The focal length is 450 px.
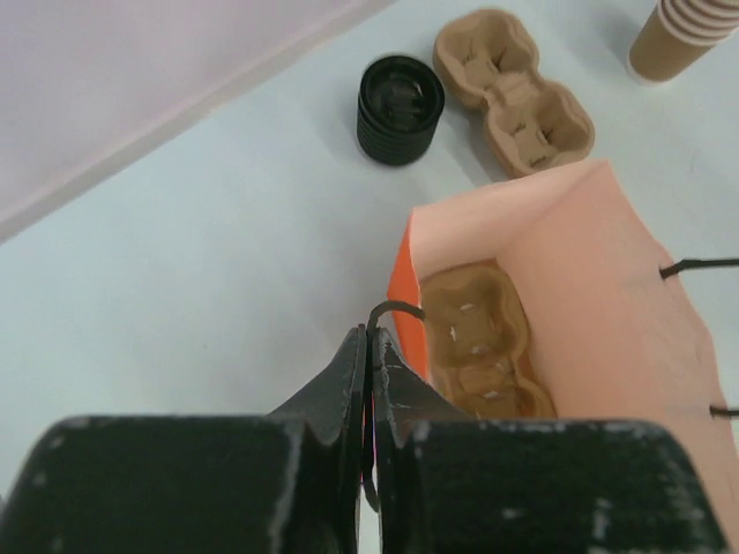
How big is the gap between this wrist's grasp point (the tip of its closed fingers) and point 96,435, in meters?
0.12

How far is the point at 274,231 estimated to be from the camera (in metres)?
0.52

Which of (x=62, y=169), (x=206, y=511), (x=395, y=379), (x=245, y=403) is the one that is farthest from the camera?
(x=62, y=169)

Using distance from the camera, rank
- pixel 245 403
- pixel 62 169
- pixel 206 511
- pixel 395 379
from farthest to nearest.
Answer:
pixel 62 169 → pixel 245 403 → pixel 395 379 → pixel 206 511

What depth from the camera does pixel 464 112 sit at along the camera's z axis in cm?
55.4

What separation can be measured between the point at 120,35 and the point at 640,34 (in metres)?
0.58

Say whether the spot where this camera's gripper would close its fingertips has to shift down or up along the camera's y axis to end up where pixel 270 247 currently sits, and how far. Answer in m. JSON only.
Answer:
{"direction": "up", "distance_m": 0.056}

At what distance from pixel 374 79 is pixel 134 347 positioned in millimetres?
389

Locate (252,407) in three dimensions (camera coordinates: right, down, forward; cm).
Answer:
(-13.0, 13.7, 48.3)

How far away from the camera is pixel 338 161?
1.773ft

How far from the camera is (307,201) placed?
0.53 m

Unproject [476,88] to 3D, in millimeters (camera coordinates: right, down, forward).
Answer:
(113, -211, 492)

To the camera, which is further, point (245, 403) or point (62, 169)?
point (62, 169)

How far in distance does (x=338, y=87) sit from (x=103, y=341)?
0.41 m

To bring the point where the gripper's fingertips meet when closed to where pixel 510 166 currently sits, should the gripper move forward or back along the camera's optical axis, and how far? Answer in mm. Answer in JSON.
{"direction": "forward", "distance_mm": 331}

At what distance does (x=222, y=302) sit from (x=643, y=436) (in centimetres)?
50.9

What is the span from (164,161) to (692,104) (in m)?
0.66

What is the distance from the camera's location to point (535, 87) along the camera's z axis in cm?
50.1

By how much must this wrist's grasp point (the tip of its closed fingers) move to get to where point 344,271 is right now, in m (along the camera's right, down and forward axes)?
(-0.031, -0.028, 0.363)

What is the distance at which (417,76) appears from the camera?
1.567ft

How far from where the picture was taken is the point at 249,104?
557 millimetres

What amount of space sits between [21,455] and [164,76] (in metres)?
0.44

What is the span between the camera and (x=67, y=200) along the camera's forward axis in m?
0.54

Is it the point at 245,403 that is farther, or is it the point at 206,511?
the point at 245,403

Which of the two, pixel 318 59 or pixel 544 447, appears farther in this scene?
pixel 318 59

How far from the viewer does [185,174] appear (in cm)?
53.7

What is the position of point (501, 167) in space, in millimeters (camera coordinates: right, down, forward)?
(154, -135, 539)
